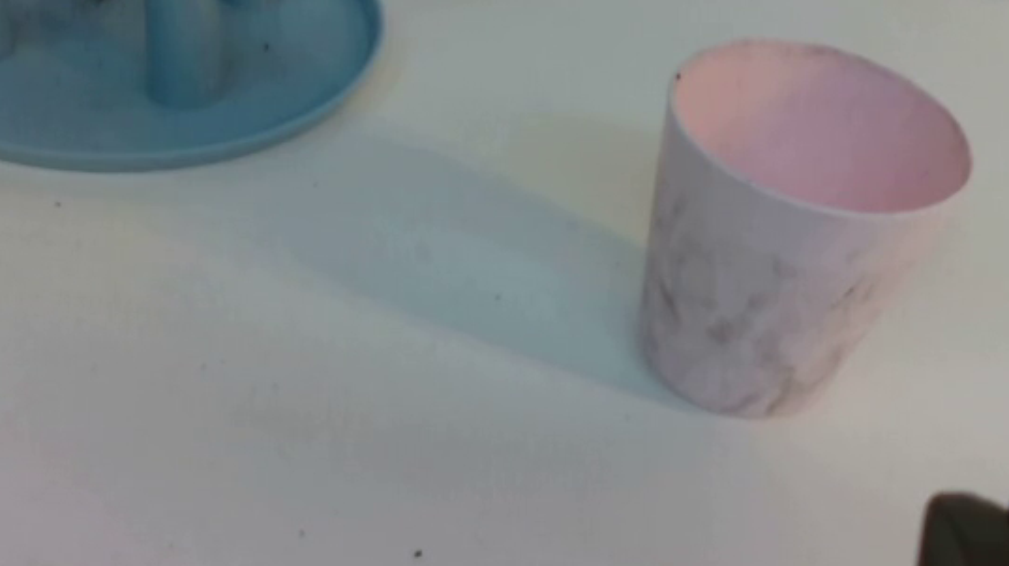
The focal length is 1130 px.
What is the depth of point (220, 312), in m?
0.335
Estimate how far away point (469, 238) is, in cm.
37.9
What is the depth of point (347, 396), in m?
0.320
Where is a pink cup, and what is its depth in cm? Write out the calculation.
Location: (813, 171)
Opposite edges: (783, 413), (830, 49)
Apparent size = √((830 - 783)² + (413 - 49)²) = 367 px
Actual size ≈ 10.8 cm
Depth = focal length × actual size / apparent size = 1130 × 10.8 / 367 = 33.3 cm
